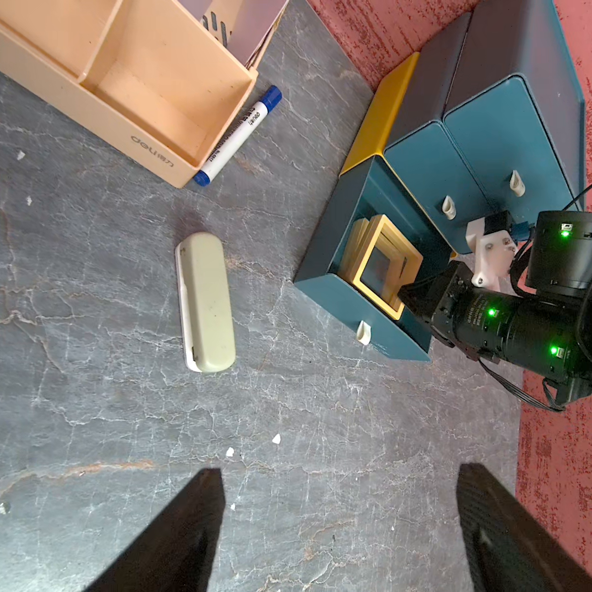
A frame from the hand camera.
### How much left-right adjustment before the fingers are lined up with the white marker at <264, 105>?
A: 0.081 m left B: 0.081 m right
A

### up or down, end-effector frame, gripper line to the white marker at <264, 105>, how far
A: 0.095 m down B: 0.095 m up
B

### how much further does the gripper need to advance to be level with the white marker at <264, 105>
A: 0.334 m B: 0.726 m
A

